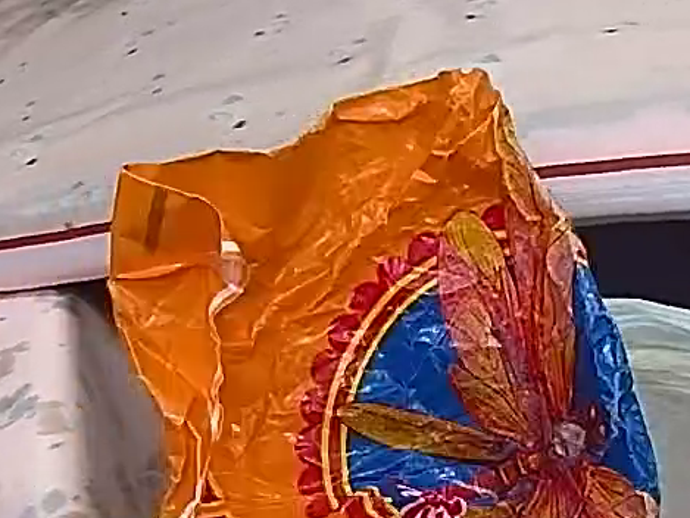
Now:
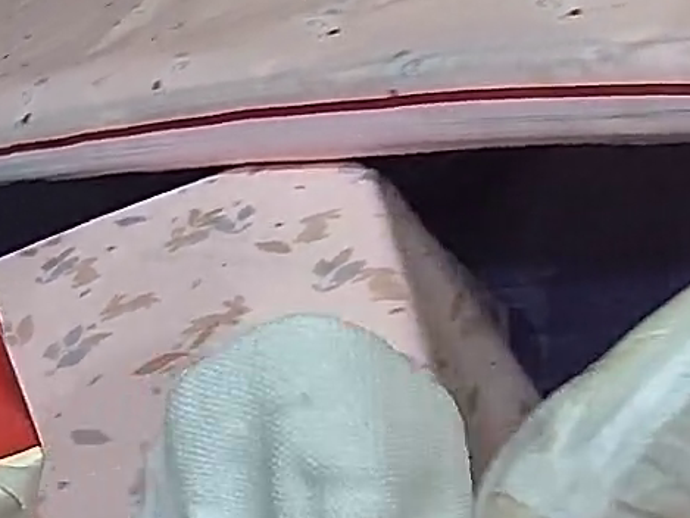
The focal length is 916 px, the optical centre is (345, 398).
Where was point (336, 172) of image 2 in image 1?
[32, 302]
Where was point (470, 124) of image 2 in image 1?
hidden
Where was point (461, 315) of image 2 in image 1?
hidden
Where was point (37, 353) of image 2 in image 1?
out of view
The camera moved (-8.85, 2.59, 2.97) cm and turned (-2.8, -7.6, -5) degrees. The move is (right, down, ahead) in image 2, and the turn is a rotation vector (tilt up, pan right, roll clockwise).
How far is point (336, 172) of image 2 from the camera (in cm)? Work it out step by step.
Match in image 1: (32, 302)
Lens distortion: too large to triangulate
Estimated depth ≈ 43.0 cm
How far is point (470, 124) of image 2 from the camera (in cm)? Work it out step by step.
Match in image 1: hidden, so can't triangulate
Estimated depth ≈ 38.5 cm
